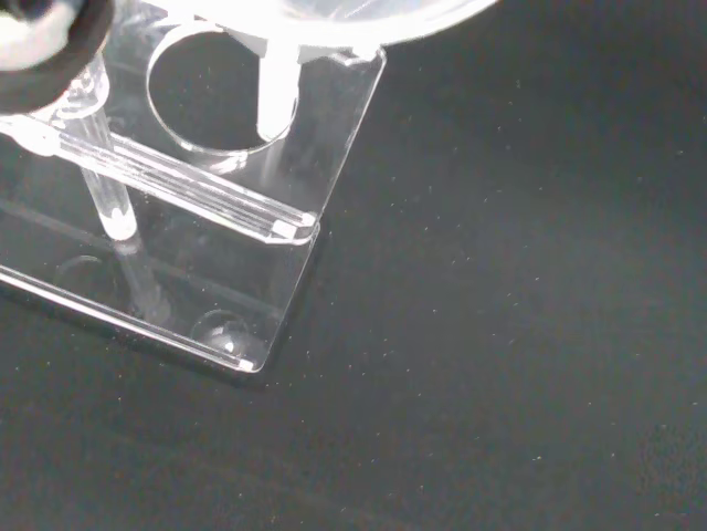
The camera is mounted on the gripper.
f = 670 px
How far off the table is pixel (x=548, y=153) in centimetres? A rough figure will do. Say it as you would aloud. Zero centimetres
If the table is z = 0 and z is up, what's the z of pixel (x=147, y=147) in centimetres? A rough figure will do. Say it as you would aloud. Eighteen centimetres
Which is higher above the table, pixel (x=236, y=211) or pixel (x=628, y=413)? Pixel (x=236, y=211)
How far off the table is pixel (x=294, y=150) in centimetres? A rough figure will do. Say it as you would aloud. Eighteen centimetres
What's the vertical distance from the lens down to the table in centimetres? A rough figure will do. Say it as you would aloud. Thirty-six centimetres
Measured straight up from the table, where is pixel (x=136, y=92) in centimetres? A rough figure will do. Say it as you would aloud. Eighteen centimetres
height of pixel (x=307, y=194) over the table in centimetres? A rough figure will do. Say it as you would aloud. Eighteen centimetres
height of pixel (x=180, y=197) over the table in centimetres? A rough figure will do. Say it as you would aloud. Seventeen centimetres
